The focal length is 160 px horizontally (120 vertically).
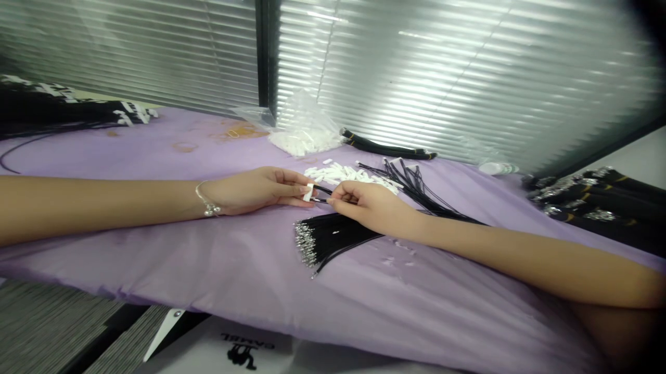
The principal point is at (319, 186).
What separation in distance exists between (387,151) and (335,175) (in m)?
0.30

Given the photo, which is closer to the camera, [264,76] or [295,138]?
[295,138]

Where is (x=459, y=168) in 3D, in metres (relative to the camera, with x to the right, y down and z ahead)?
(0.431, -0.073, 0.504)

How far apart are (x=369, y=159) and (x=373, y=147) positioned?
0.293 ft

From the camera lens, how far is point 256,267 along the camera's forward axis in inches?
5.87

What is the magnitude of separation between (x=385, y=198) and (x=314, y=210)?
10.1 centimetres

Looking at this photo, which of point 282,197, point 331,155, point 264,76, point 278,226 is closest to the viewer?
point 278,226

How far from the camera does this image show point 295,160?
36.1 centimetres

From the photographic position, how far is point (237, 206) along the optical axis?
176 millimetres

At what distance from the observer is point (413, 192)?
319mm

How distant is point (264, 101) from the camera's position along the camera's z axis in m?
0.54

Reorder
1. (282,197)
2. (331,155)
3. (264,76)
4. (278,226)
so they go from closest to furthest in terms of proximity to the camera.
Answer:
(278,226)
(282,197)
(331,155)
(264,76)

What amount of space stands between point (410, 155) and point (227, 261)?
0.60 meters

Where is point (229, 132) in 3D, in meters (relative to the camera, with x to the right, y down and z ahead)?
(-0.250, -0.199, 0.453)

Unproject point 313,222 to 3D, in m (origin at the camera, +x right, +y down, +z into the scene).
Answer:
(-0.009, 0.061, 0.206)

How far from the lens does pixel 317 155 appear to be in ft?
1.34

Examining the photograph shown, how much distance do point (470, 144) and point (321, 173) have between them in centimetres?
53.0

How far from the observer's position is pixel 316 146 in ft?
1.46

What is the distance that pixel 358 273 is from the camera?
0.16 m

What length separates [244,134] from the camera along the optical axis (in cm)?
47.0

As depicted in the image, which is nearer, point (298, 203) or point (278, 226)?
point (278, 226)

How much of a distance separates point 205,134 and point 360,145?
1.400 ft
